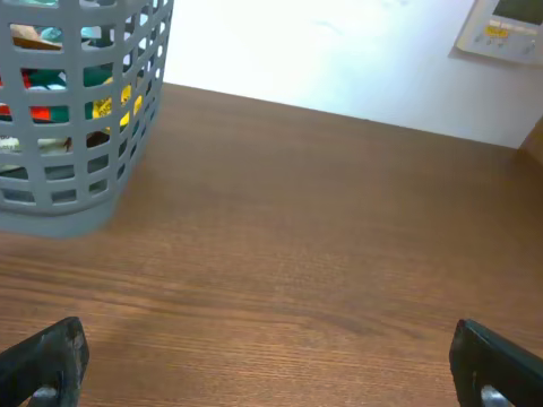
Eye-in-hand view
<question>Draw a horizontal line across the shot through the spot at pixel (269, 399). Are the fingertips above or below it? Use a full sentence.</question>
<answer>The fingertips appear above the spot at pixel (269, 399) in the shot.</answer>
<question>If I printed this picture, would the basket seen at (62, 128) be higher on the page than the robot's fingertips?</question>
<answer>Yes.</answer>
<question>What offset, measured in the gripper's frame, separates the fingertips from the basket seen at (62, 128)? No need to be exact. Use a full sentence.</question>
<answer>Relative to the gripper's fingertips, the basket is positioned 13 centimeters to the left, 2 centimeters up and 15 centimeters forward.</answer>
